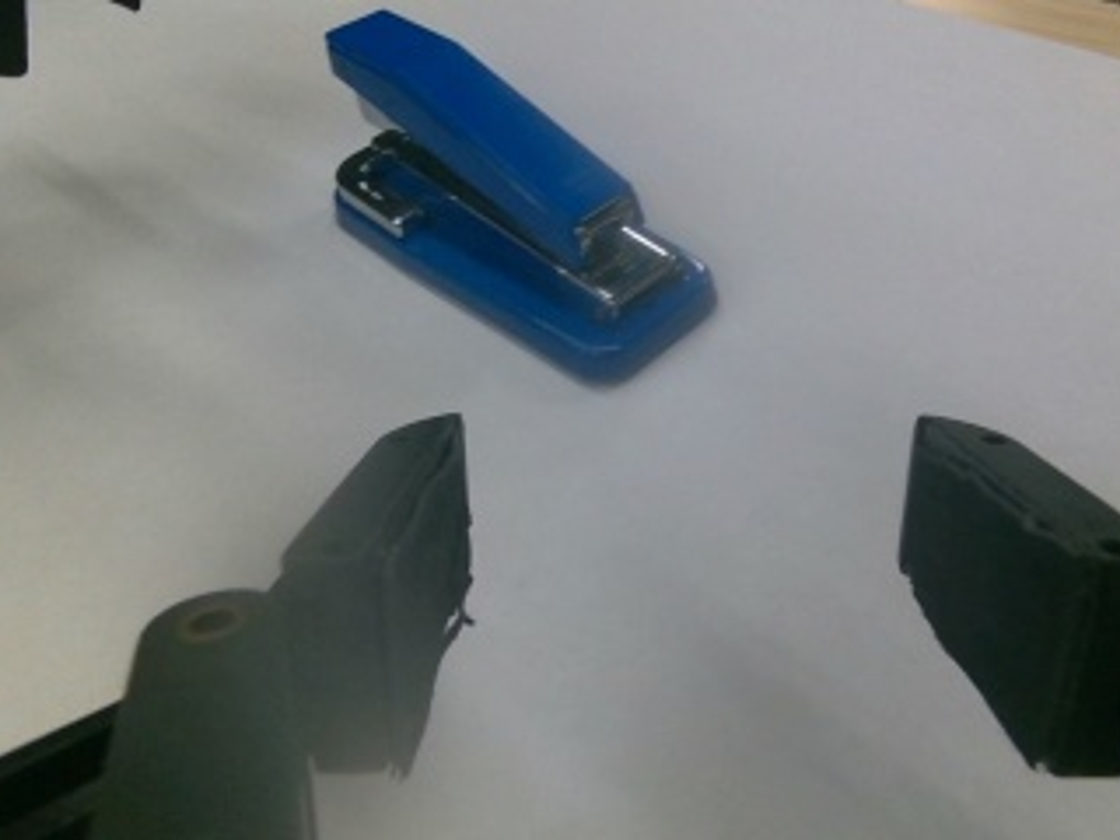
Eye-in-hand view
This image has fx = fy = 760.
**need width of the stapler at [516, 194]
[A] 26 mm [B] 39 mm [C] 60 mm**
C

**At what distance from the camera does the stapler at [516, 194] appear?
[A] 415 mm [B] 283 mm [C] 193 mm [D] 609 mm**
C

